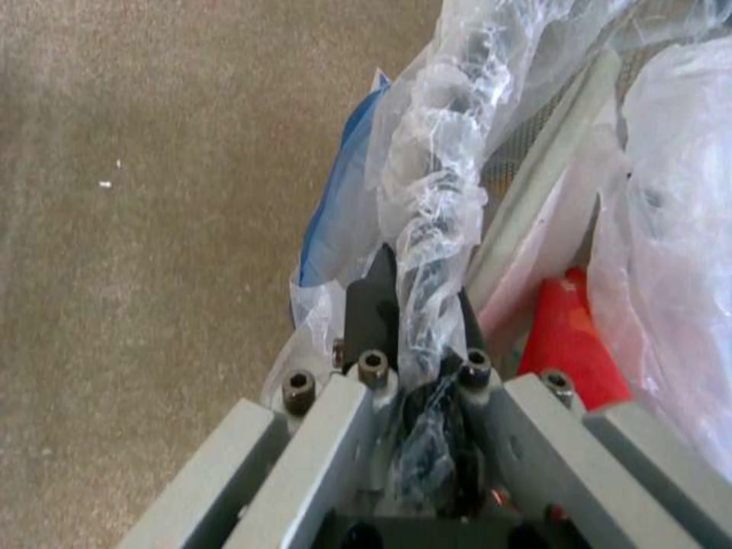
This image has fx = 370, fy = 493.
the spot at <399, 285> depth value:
10.3 cm
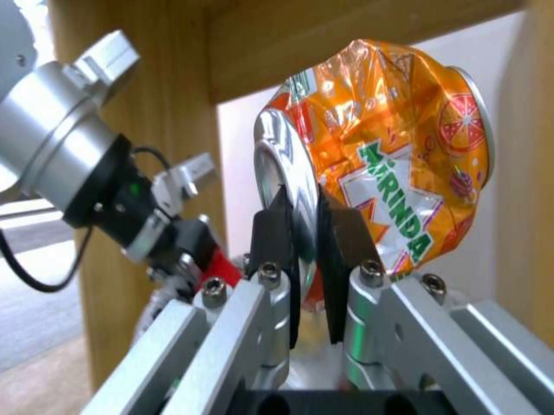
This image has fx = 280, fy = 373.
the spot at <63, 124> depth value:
20.0 cm
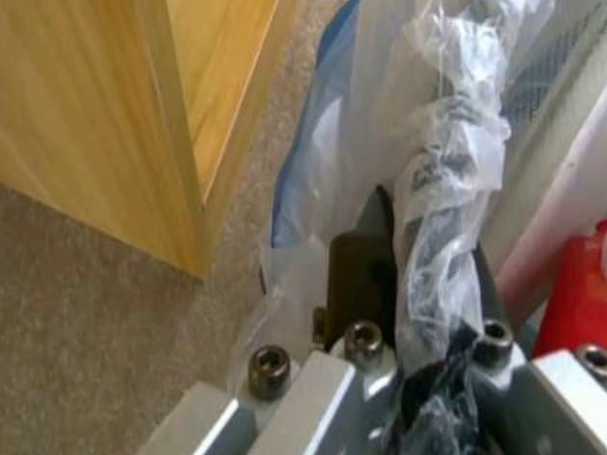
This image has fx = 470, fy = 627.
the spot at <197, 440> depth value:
7.9 cm
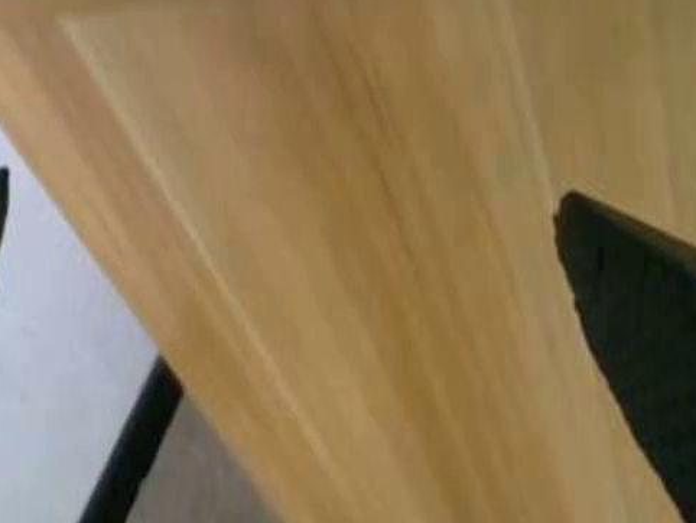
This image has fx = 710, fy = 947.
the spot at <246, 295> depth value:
34.4 cm
